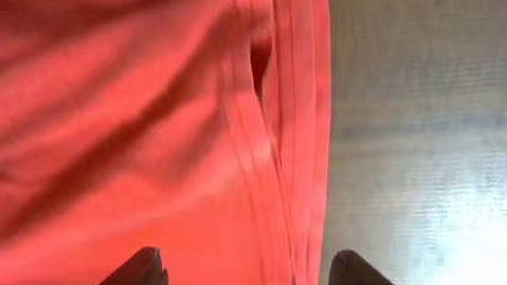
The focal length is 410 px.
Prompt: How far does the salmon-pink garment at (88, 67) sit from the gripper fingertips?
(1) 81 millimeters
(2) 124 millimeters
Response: (2)

